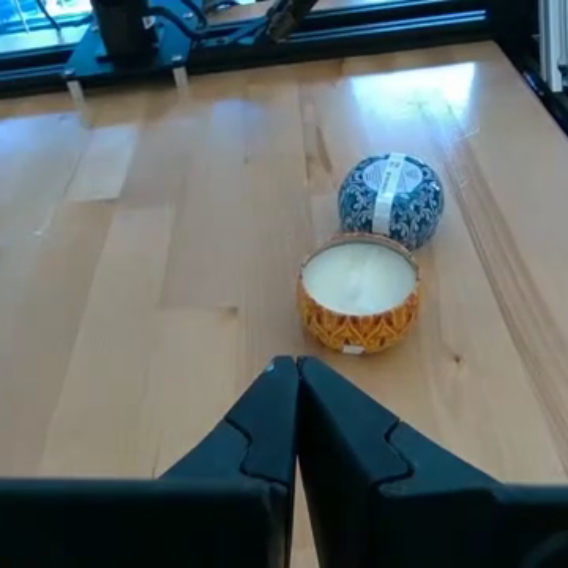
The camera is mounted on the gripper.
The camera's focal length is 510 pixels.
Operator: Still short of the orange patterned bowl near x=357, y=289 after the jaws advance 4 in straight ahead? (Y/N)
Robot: Y.
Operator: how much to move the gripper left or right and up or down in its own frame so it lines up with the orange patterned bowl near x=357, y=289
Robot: Right: 1.8 in, down: 1.2 in.
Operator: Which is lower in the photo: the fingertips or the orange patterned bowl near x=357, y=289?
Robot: The fingertips.
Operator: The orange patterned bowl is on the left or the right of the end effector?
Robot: right
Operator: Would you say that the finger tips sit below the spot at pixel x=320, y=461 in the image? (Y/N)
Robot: N.
